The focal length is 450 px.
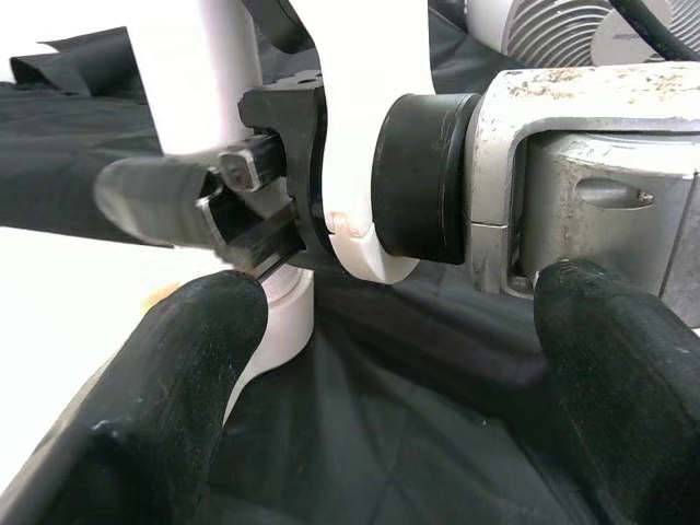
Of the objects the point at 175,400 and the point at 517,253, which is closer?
the point at 175,400

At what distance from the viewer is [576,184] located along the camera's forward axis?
0.271ft

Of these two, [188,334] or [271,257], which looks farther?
[271,257]

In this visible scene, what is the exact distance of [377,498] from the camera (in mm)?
149

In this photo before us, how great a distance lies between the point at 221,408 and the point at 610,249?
7.7 cm

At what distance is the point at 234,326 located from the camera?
84 mm

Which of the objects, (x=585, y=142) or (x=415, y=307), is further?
(x=415, y=307)

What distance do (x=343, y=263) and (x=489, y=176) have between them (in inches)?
1.59

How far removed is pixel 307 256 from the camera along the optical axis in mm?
121

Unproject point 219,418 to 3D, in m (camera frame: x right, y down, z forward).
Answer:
(-0.023, 0.027, 0.076)

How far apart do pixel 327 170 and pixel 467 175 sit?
31 mm

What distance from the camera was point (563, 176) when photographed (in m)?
0.08

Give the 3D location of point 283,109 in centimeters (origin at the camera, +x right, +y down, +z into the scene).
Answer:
(-1.6, -3.6, 10.3)

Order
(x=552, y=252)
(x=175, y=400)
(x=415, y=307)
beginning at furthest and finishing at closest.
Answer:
(x=415, y=307)
(x=552, y=252)
(x=175, y=400)

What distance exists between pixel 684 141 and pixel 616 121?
11 millimetres

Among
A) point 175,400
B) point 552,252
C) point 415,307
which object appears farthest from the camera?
point 415,307

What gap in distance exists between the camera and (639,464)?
0.06 meters

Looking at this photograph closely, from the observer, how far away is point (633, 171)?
0.07 meters

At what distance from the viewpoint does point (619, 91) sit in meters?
0.08

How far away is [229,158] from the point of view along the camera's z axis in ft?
0.33

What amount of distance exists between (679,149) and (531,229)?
0.097 feet

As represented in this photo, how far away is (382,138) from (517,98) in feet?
0.10

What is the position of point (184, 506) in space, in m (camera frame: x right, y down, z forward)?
(-0.024, 0.035, 0.063)
